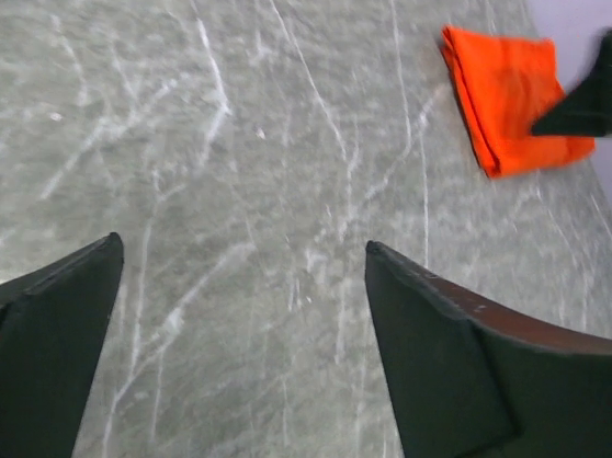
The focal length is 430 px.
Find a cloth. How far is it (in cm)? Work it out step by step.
Position in the image: (506, 84)
Edges: (499, 37), (540, 166)
Span in pixels = √((540 − 499)² + (166 − 37)²) = 135 px
Real span ≈ 19.6 cm
Distance = focal length × real span ÷ span in pixels = 430 × 19.6 ÷ 135 = 62.4 cm
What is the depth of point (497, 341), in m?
0.068
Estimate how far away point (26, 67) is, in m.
0.329
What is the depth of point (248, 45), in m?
0.435
